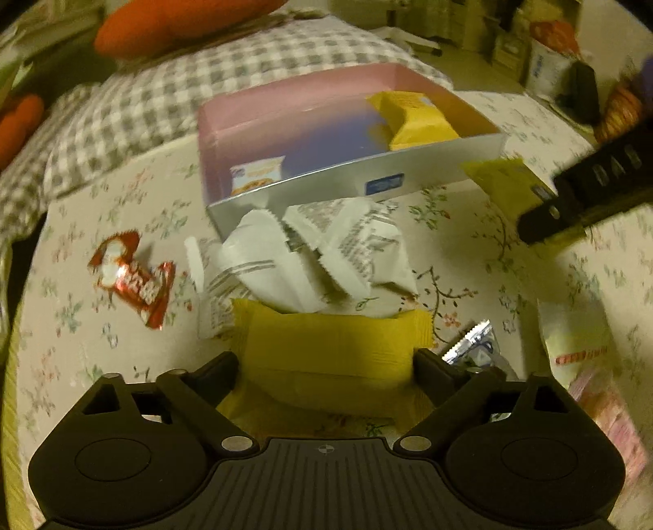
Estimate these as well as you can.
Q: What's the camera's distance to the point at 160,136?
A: 30.0 centimeters
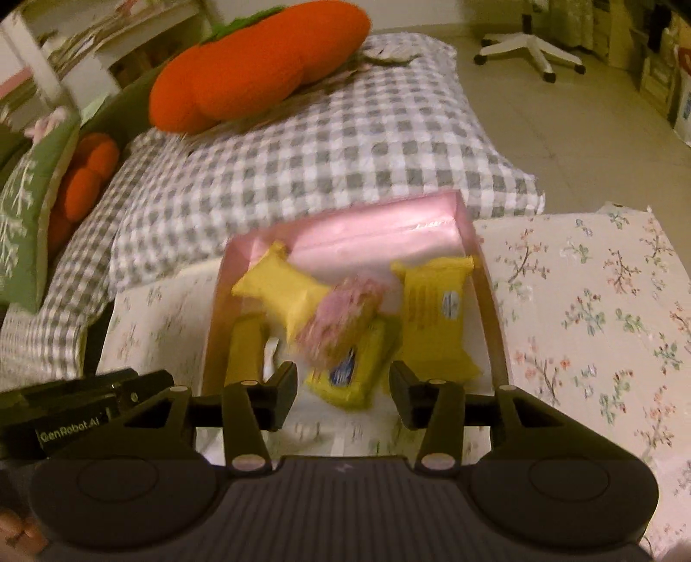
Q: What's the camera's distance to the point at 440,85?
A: 37.7 centimeters
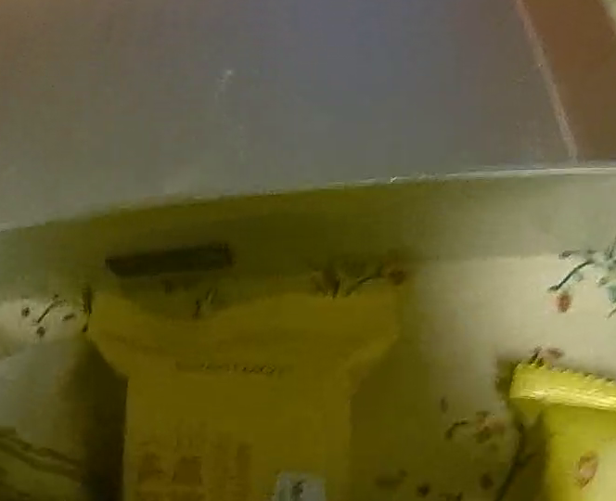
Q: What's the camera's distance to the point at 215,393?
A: 12.7 centimeters
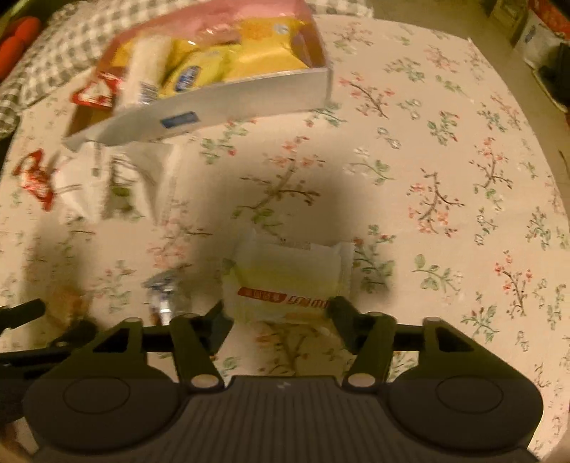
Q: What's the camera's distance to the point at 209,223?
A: 18.7 centimeters
